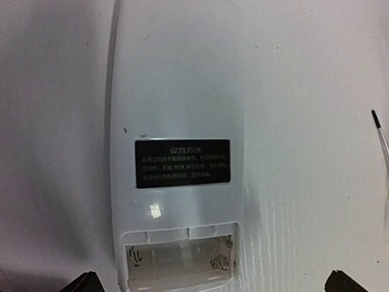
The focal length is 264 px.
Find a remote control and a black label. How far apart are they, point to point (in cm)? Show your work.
Remote control: pixel (175, 92), depth: about 9.7 cm
Black label: pixel (182, 163), depth: about 9.8 cm
Offset in the image plane: about 2.7 cm
Depth offset = 9.8 - 9.7 = 0.1 cm
Total distance = sqrt(offset in the image plane^2 + depth offset^2) = sqrt(2.7^2 + 0.1^2) = 2.7 cm
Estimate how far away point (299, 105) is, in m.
0.140
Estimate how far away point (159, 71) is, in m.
0.094
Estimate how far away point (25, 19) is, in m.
0.084
